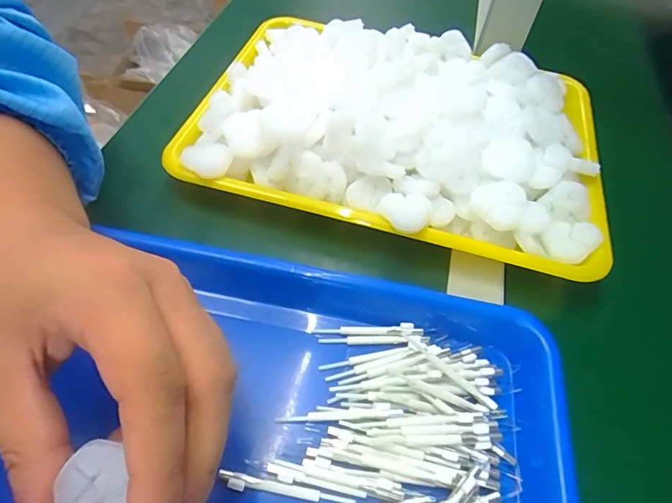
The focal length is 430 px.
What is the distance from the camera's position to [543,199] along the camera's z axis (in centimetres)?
32.1

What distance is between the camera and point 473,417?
237 millimetres

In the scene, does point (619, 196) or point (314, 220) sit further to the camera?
point (619, 196)

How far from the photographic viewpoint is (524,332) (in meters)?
0.265

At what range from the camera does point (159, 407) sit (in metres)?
0.134

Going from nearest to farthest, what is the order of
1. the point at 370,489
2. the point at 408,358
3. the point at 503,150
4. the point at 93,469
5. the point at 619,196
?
the point at 93,469
the point at 370,489
the point at 408,358
the point at 503,150
the point at 619,196

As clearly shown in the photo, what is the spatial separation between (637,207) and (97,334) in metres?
1.057

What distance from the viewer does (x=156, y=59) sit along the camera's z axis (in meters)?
0.799

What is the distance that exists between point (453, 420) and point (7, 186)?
0.825ft

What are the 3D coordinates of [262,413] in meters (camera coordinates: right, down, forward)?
(-0.042, 0.092, 0.248)

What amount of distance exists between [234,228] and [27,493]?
0.672ft

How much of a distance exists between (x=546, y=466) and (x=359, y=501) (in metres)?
0.108

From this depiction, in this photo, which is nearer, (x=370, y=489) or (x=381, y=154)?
(x=370, y=489)

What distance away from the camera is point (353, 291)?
276 millimetres

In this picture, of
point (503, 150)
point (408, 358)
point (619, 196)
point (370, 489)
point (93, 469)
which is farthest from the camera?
point (619, 196)

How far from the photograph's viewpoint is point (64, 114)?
244 mm

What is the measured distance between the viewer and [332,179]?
322 millimetres

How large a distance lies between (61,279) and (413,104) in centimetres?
27.1

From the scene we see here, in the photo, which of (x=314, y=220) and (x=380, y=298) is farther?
(x=314, y=220)

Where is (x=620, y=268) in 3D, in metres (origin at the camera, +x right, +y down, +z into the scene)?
(0.672, 0.040, 1.022)

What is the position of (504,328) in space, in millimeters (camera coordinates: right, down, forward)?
(105, 48, 271)

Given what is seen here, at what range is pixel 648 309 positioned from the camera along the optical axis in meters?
1.031

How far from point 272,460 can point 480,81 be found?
32.1 centimetres
